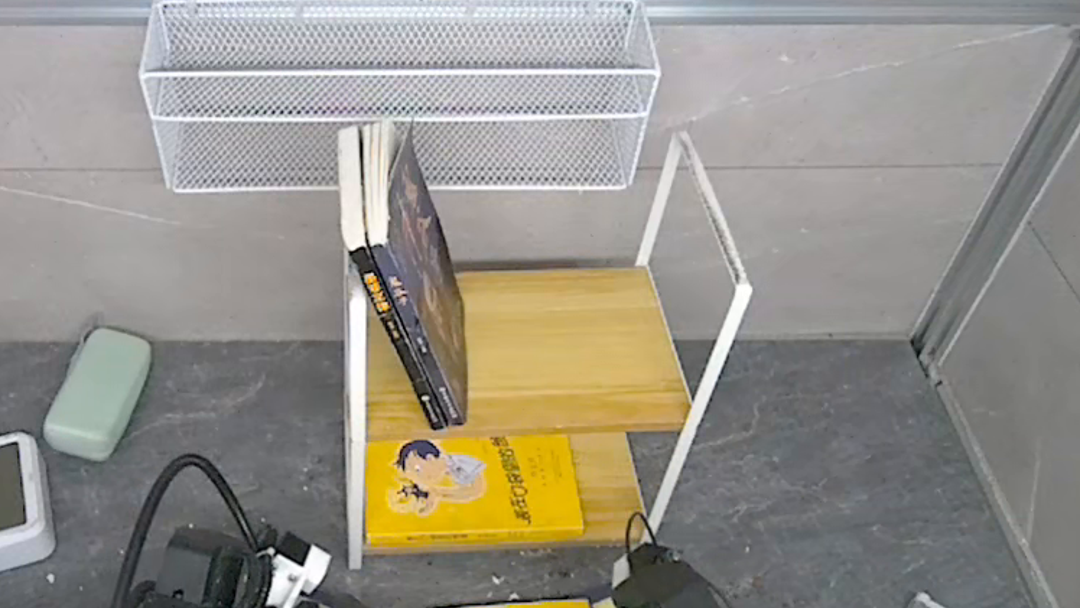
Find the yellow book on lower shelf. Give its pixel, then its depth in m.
(484, 485), 1.043 m
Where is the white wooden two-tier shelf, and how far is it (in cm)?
(585, 354), 93.6 cm
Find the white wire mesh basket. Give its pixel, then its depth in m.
(210, 67), 0.942 m
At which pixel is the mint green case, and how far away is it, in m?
(96, 397), 1.154 m
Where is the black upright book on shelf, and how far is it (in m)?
(390, 210), 0.754 m
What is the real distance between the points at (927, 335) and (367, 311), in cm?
81.9
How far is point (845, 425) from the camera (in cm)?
116.7
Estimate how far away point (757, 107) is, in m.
1.04
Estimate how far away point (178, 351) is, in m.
1.22
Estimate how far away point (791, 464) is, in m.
1.13
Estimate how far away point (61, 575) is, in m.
1.04
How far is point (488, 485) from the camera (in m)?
1.04
